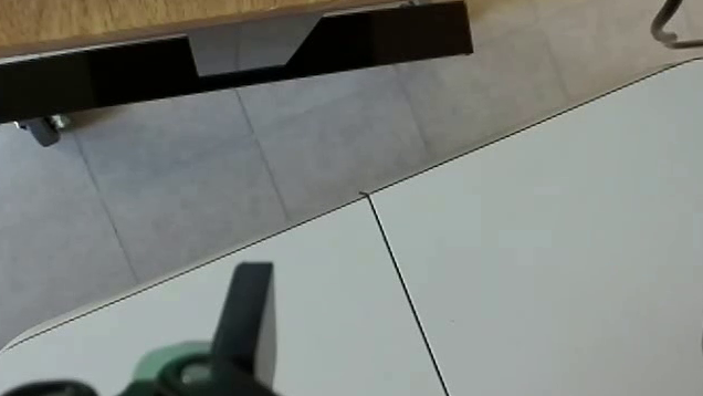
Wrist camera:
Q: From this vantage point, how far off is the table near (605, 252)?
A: Roughly 0.477 metres.
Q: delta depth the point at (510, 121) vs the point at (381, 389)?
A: Roughly 0.791 metres.
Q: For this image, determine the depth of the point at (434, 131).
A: Roughly 1.228 metres.
